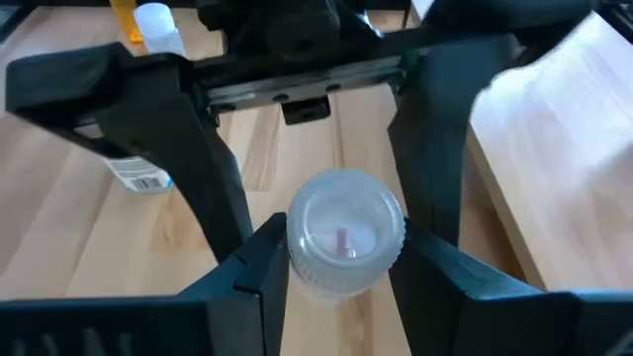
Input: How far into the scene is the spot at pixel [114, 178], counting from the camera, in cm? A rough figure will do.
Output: It's about 26 cm away.
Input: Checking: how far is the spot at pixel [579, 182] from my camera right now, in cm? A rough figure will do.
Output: Roughly 20 cm from the viewpoint.
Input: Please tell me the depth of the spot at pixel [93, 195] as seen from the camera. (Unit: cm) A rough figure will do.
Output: 25 cm.
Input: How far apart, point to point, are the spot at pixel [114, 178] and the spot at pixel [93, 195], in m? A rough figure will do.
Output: That's roughly 0.02 m.
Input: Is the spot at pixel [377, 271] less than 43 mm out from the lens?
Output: No.
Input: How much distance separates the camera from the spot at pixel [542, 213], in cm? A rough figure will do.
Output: Estimated at 19 cm.
